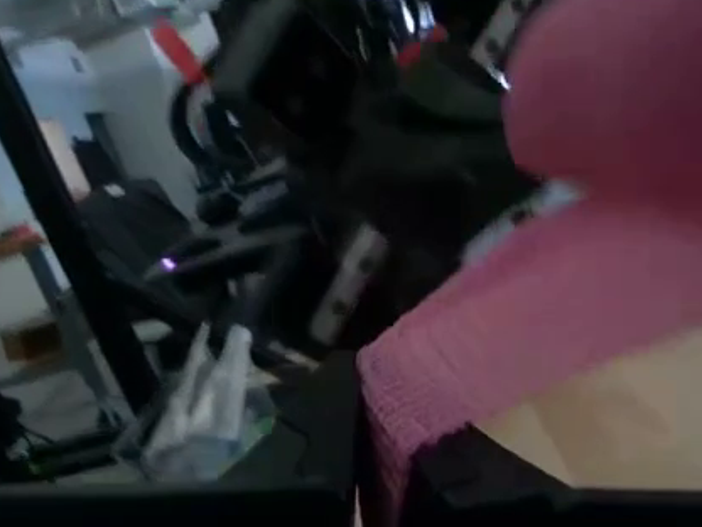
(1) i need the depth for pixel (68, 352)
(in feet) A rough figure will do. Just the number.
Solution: 8
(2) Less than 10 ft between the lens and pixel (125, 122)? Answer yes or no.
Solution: No.
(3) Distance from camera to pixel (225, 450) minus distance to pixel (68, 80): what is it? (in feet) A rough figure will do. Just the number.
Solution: -14
